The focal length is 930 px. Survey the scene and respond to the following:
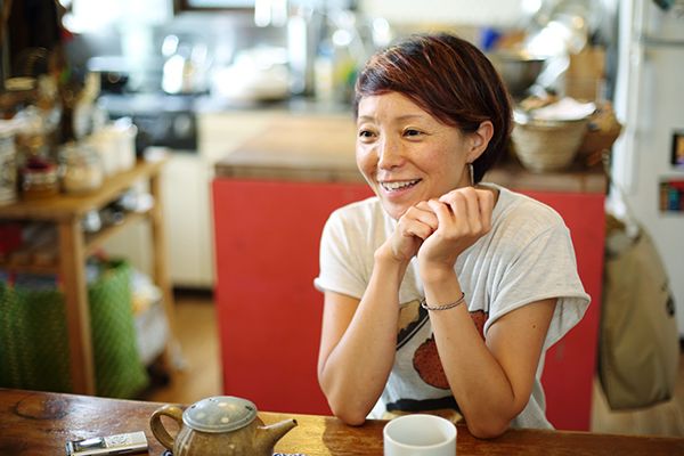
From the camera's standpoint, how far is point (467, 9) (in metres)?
4.21

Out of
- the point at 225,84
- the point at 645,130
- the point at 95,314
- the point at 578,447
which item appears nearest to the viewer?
the point at 578,447

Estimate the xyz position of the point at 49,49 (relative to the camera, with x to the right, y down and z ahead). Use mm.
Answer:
(-965, -589, 3076)

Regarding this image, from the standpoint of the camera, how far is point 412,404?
1.66 metres

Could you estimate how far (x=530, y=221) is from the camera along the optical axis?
61.5 inches

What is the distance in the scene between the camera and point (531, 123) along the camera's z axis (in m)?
2.39

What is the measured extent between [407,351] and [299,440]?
0.32 m

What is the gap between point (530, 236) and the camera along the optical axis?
1.55 metres

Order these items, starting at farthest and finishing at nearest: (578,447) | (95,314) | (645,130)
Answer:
(645,130), (95,314), (578,447)

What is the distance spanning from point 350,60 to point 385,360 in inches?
120

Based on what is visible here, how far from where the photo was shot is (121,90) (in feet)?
14.2

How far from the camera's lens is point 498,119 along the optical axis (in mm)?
1574

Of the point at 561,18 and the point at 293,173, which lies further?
the point at 561,18

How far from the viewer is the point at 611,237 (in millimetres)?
2484

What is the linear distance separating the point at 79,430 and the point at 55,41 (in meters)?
1.99

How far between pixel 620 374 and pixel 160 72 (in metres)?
2.92

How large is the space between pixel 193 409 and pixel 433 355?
55 centimetres

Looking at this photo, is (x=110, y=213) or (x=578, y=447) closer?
(x=578, y=447)

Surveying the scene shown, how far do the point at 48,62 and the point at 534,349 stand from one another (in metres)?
2.10

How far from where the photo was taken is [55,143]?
294 cm

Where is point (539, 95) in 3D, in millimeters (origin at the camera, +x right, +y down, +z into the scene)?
(568, -381, 2678)

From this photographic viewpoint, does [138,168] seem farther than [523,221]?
Yes

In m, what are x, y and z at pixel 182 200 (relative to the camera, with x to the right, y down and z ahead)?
(-0.72, -0.13, 4.20)
